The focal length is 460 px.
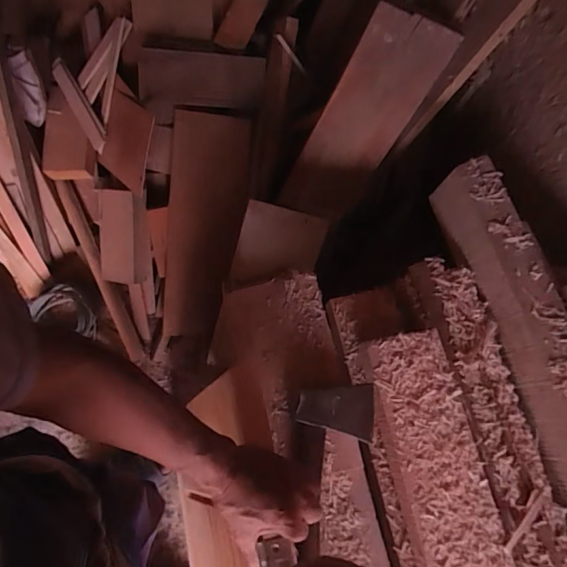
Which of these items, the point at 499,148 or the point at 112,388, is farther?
the point at 499,148

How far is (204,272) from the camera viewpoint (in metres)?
1.24

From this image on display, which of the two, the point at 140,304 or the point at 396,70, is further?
the point at 140,304

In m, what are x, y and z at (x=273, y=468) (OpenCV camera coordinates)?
(-0.014, 0.207, 0.518)

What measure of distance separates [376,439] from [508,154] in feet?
2.40

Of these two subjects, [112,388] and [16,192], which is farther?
[16,192]

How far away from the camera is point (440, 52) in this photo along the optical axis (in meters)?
0.81

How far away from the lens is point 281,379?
2.160 feet

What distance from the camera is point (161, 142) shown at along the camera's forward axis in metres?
1.16

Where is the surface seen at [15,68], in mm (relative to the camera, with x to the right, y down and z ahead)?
(-634, -508, 1009)

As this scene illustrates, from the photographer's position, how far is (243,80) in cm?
106.3

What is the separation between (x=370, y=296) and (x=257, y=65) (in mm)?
608

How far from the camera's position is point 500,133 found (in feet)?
3.59

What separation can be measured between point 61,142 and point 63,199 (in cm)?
16.3

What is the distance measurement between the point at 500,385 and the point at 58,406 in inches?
26.03

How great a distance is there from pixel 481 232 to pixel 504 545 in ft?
1.50

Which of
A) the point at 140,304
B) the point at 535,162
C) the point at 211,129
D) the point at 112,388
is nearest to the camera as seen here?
the point at 112,388

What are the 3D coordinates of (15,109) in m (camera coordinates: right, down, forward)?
(-0.643, -0.417, 1.023)

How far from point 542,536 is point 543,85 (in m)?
0.80

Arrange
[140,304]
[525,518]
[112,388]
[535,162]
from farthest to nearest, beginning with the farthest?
1. [140,304]
2. [535,162]
3. [525,518]
4. [112,388]

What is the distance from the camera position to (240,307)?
69.3cm

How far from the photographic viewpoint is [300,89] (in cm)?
106.3

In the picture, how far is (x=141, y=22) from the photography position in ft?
3.60
